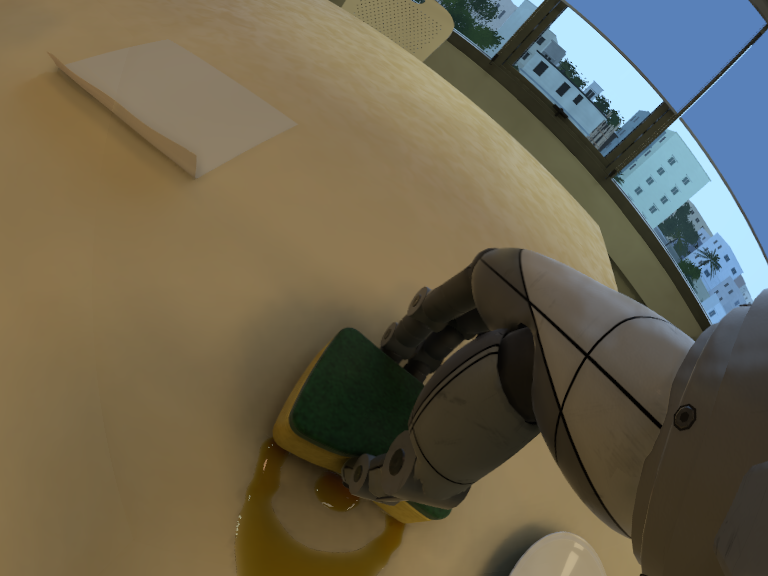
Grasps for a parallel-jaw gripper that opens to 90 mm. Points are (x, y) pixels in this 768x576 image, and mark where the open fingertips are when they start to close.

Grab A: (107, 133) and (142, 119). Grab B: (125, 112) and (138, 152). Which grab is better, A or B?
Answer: A

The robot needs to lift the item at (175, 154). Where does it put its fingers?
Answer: [[97, 132], [164, 130]]

